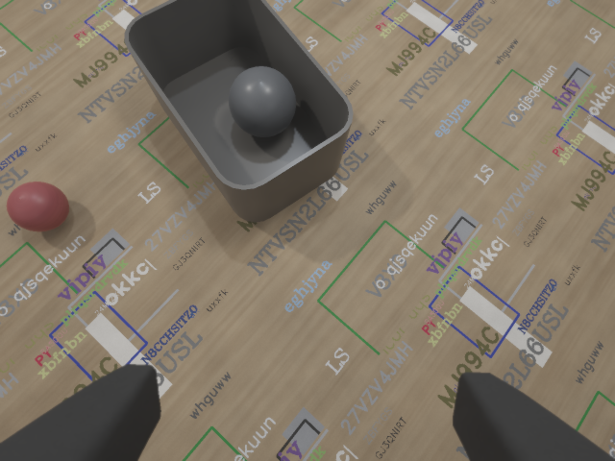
For pointing straight at the ball near (261, 102), is the needed shift up or down in the camera frame?
Up
I need to point straight at the ball near (37, 206). How much left/right, how much up/down?
8.0 in to the left, then 0.2 in up
Does the robot need to move its hand up or down, as its camera sees things, to point at the bin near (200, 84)?
Up
Operator question: is the bin to the gripper's left in this view? Yes or no?
Yes
What's the sideways correction so the jaws line up with the ball near (261, 102)?
1.5 in to the left
Which way is the spot at pixel (478, 94) from the fingertips, left or right, and how far?
6.5 in to the right
